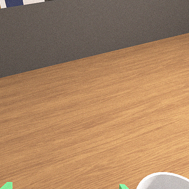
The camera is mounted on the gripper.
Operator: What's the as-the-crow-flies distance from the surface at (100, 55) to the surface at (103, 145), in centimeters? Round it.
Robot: approx 40 centimeters
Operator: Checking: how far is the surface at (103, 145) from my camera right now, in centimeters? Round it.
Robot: The camera is 40 centimeters from the surface at (103, 145).
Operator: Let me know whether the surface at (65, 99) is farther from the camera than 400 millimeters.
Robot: yes
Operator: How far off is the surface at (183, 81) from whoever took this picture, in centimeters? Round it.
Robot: About 59 centimeters from the camera.
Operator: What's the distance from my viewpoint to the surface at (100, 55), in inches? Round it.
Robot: I'd say 28 inches.
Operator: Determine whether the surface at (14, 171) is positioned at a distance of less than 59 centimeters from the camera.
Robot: yes
